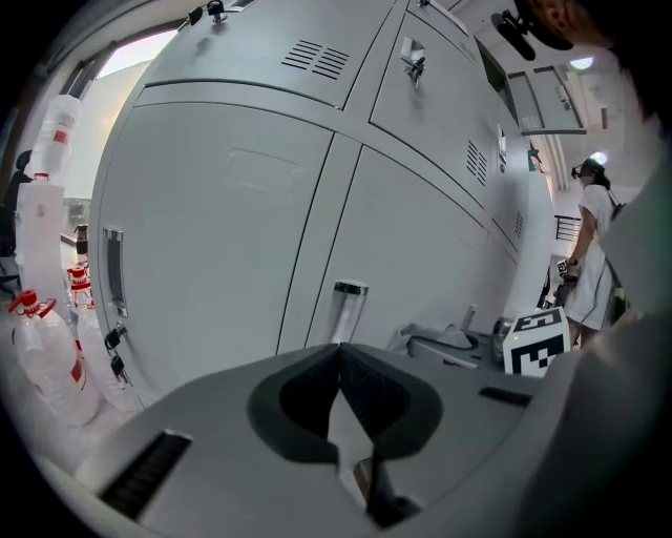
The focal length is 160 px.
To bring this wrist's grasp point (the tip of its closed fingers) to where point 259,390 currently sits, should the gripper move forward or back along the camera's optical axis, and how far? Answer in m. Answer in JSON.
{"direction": "back", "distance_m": 0.058}

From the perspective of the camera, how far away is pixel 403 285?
0.19 m

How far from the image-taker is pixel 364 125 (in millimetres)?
134

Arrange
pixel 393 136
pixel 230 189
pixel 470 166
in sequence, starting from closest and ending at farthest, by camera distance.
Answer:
pixel 230 189
pixel 393 136
pixel 470 166

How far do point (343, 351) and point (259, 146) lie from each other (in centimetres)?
18.1

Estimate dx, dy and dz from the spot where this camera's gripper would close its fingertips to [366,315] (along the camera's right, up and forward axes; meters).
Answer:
(0.028, -0.004, 0.077)

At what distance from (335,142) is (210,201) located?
5.07 inches

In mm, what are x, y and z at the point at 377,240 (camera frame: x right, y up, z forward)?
(44, 31, 168)

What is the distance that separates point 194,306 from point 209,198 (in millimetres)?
106

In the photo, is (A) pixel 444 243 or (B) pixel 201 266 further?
(A) pixel 444 243

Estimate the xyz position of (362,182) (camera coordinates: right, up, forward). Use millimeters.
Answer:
(26, 88, 148)

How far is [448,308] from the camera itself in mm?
237

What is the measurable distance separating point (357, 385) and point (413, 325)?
0.16 metres

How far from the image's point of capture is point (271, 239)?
0.448 feet

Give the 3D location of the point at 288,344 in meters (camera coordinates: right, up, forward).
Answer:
(-0.055, -0.086, 0.165)

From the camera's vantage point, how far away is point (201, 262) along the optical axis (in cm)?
12.1

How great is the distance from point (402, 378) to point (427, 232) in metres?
0.18

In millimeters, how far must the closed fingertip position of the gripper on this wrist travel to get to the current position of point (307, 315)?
68

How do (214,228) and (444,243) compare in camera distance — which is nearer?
(214,228)

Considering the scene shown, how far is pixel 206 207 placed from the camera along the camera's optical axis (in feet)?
0.37

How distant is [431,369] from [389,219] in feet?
0.48

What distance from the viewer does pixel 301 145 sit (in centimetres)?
12.4

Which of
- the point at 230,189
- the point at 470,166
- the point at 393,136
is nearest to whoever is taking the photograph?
the point at 230,189

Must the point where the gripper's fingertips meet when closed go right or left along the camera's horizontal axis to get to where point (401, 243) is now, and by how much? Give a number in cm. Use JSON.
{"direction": "right", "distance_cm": 6.8}

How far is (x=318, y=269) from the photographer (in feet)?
0.51

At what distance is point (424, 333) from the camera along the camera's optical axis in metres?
0.19

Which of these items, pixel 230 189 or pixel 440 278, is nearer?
pixel 230 189
